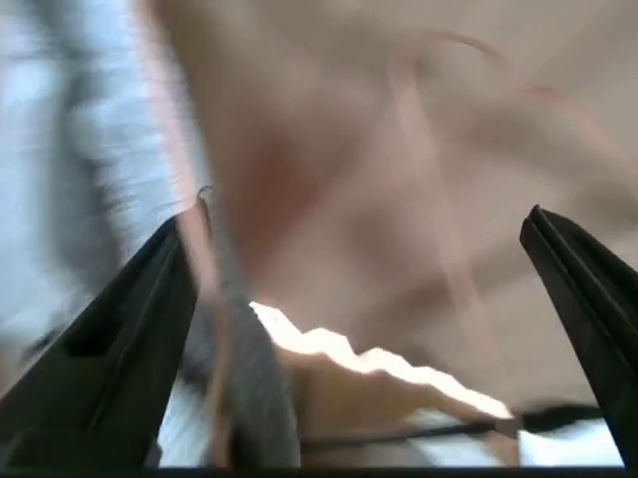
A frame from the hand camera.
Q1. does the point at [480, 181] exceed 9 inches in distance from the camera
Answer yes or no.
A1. Yes

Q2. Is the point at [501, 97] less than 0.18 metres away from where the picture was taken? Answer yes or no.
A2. No

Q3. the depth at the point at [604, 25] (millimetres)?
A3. 295 millimetres

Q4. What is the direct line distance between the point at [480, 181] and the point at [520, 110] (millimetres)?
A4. 98 millimetres

